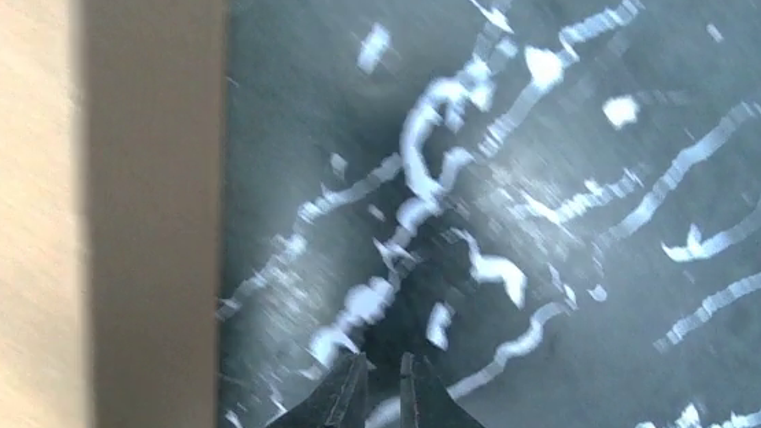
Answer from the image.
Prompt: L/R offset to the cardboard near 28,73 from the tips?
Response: I need to move sideways to line up with the cardboard near 28,73, and the move is 8.0 cm left.

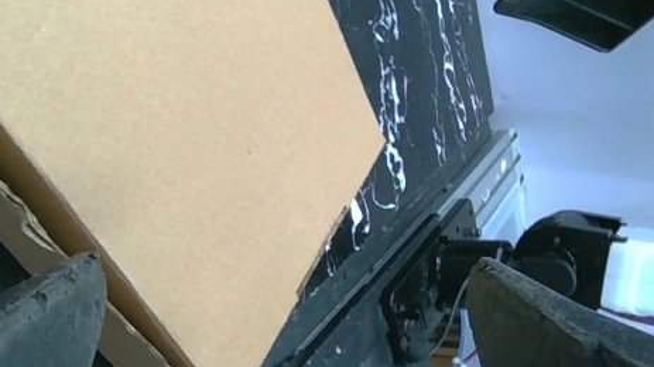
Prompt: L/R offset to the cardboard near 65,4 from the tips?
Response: I need to move sideways to line up with the cardboard near 65,4, and the move is 6.7 cm left.

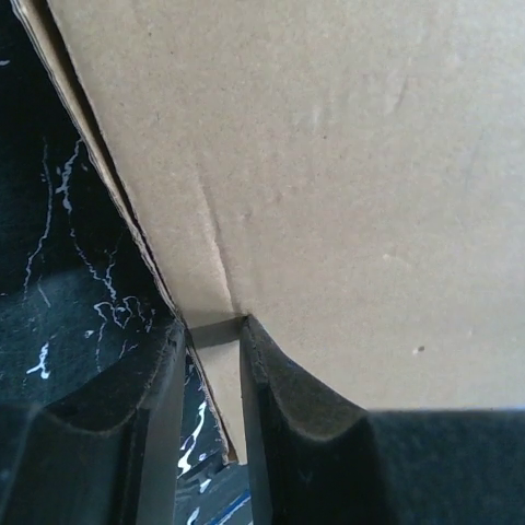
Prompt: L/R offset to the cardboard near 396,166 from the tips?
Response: I need to move sideways to line up with the cardboard near 396,166, and the move is 4.6 cm right.

